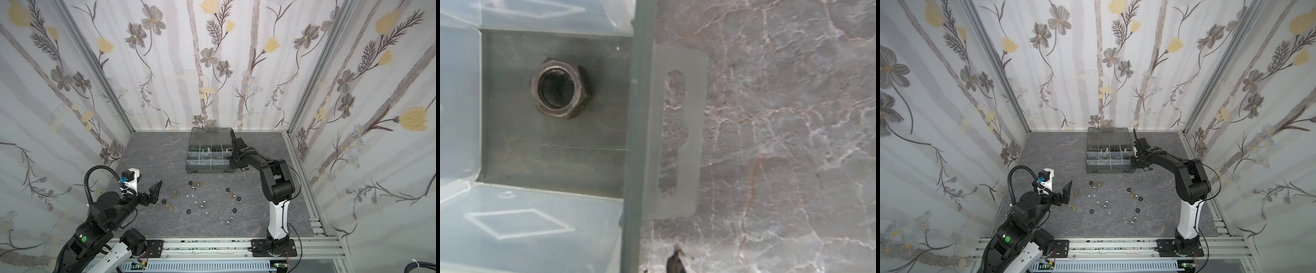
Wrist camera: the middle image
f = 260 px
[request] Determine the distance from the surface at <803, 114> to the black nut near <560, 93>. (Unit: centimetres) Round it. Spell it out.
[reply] ten centimetres
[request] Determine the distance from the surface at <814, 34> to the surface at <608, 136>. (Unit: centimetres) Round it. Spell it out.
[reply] nine centimetres
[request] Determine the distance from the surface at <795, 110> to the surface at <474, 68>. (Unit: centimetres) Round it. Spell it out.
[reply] thirteen centimetres
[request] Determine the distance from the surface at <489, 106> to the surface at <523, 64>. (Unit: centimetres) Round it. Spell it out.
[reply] two centimetres
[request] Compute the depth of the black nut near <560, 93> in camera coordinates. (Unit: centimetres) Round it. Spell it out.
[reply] eleven centimetres
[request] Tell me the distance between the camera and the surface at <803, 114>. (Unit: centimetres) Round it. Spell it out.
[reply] eleven centimetres
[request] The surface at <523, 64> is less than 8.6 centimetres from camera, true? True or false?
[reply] false
